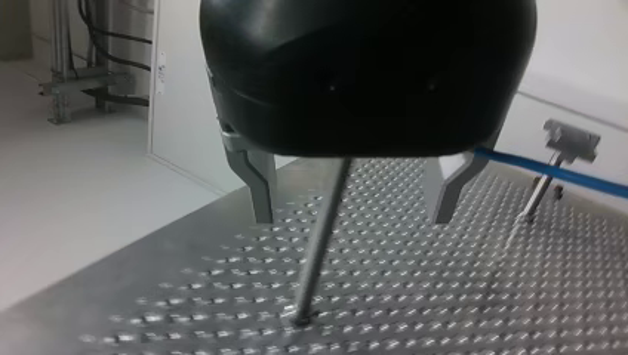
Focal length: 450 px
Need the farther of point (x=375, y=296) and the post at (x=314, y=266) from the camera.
point (x=375, y=296)
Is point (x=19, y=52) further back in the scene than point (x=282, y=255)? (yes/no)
Yes.
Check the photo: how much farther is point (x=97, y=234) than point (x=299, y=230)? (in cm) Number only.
91.6
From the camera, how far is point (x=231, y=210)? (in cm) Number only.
40.1
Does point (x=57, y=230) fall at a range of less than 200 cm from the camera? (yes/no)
Yes.
